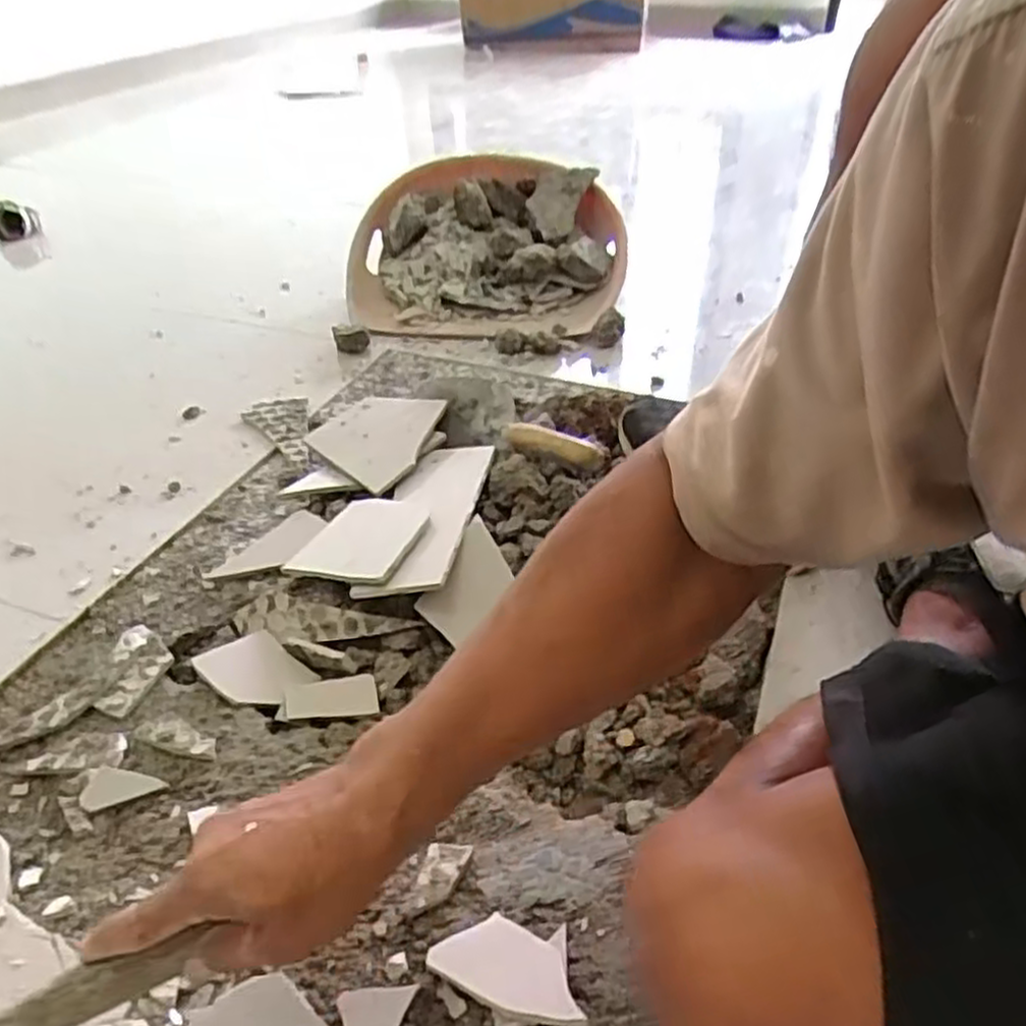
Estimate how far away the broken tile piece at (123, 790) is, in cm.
59.7
